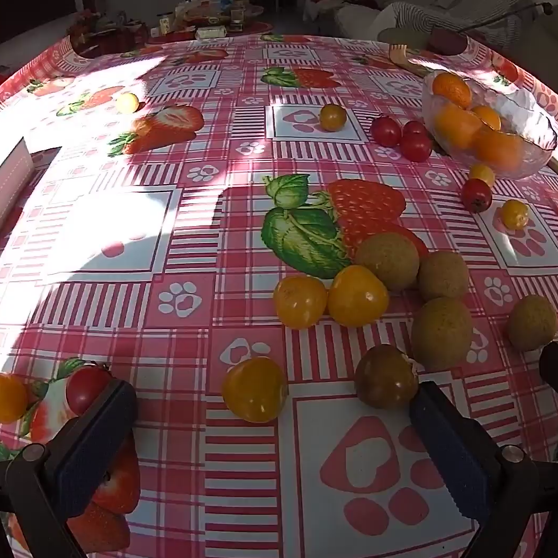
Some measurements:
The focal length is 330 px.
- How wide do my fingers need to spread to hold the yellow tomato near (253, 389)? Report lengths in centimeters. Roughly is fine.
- ~2 centimeters.
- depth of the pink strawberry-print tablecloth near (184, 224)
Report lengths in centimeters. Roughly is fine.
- ~16 centimeters.
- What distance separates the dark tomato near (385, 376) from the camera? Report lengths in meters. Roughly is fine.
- ~0.10 meters.
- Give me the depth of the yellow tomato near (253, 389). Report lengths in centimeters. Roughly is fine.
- ~10 centimeters.
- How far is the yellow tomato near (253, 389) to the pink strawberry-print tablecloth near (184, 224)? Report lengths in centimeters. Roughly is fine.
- ~10 centimeters.
